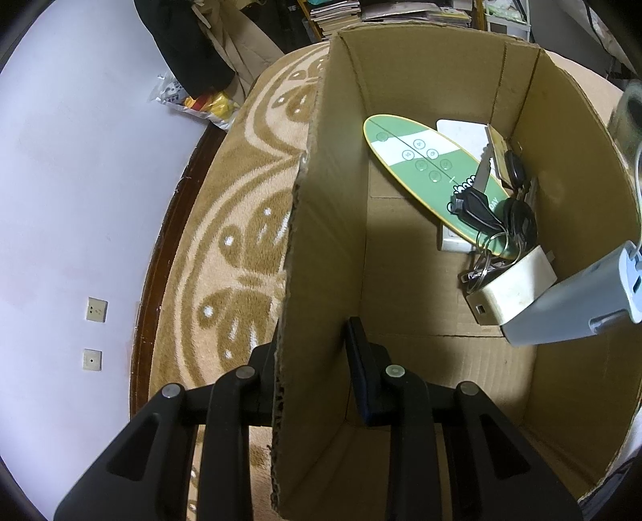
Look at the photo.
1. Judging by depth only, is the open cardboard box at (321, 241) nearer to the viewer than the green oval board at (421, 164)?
yes
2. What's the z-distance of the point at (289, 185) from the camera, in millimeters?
The camera is 240 mm from the point at (289, 185).
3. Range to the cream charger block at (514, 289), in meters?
0.099 m, roughly.
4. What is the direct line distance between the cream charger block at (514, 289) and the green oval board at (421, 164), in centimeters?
9.9 cm or so.
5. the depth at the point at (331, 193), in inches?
Its depth is about 4.0 in.
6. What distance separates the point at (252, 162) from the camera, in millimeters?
The point at (252, 162) sits about 274 mm away.
